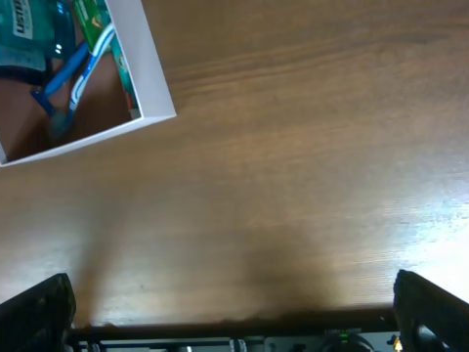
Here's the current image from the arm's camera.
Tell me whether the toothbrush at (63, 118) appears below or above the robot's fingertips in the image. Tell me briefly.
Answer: In the image, the toothbrush at (63, 118) is above the robot's fingertips.
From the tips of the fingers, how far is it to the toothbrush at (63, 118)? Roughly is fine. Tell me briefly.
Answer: The toothbrush at (63, 118) sits 0.42 m from the gripper's fingertips.
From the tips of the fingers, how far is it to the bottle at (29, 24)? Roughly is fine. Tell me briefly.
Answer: The bottle at (29, 24) sits 0.37 m from the gripper's fingertips.
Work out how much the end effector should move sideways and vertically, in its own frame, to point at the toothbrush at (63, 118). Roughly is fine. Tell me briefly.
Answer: It's 0.22 m left and 0.04 m down.
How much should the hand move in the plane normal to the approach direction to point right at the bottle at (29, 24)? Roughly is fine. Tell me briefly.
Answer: You'd move 0.21 m left and 0.08 m up.
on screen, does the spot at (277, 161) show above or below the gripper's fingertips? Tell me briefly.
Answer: The spot at (277, 161) appears above the gripper's fingertips in the frame.
